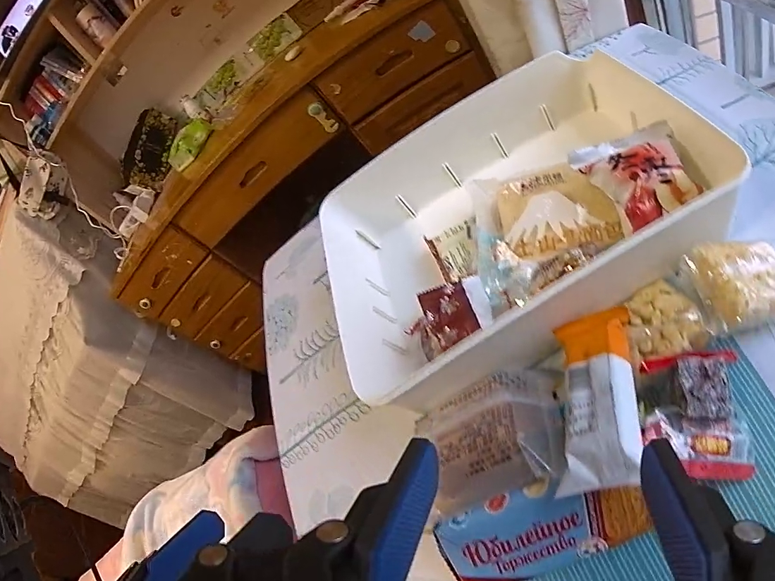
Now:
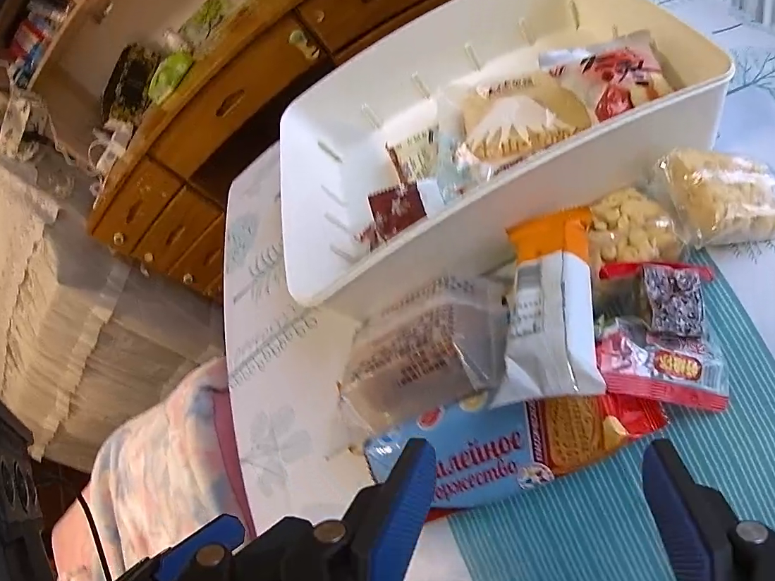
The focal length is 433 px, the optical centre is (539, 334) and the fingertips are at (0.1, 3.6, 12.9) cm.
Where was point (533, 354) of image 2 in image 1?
[590, 450]
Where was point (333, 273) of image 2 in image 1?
[391, 369]
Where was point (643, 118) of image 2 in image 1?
[673, 225]
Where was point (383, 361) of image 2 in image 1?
[452, 456]
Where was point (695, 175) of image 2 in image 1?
[718, 271]
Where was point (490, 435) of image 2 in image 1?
[551, 515]
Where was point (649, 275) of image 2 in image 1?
[682, 366]
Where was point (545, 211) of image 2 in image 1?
[586, 311]
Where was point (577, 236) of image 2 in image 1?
[618, 336]
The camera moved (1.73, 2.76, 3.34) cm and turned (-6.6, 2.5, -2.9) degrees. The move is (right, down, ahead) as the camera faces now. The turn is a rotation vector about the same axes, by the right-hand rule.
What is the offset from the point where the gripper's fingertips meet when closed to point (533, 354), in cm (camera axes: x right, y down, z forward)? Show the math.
In image 1: (590, 450)
Lens distortion: too large to triangulate
Depth by eye ≈ 19.6 cm
Right of the camera = (x - centre x) × depth / focal length = (533 - 539) × 19.6 / 433 = -0.3 cm
Down from the camera = (y - centre y) × depth / focal length = (354 - 334) × 19.6 / 433 = 0.9 cm
From the fingertips = (right, down, depth) - fingertips = (-0.3, 0.9, 19.6) - (0.1, 3.6, 12.9) = (-0.4, -2.7, 6.7) cm
If I closed now, would that point be between the fingertips? no
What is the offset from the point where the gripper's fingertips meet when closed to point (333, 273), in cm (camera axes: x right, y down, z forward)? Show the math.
In image 1: (391, 369)
Lens distortion: too large to triangulate
Depth by eye ≈ 29.3 cm
Right of the camera ≈ -15.3 cm
Down from the camera ≈ -4.5 cm
From the fingertips = (right, down, depth) - fingertips = (-15.3, -4.5, 29.3) - (0.1, 3.6, 12.9) = (-15.4, -8.1, 16.4) cm
If I closed now, would that point be between the fingertips? no
